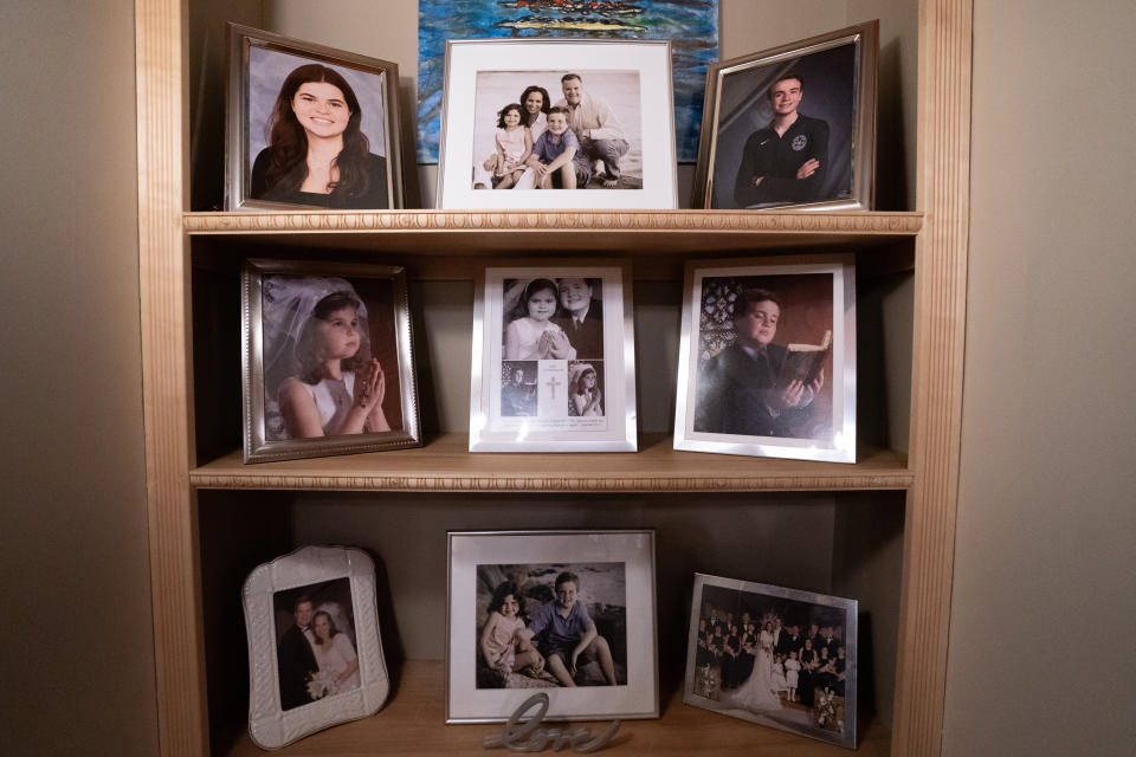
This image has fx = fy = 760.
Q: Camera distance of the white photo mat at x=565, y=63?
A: 1.162 metres.
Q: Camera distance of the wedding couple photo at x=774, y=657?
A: 1.193 metres.
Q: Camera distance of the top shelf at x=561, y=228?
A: 1.014 metres.
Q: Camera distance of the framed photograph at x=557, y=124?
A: 1.151 metres.
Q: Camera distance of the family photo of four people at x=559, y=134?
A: 1.149 metres.
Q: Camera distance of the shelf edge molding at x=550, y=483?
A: 1.040 metres.
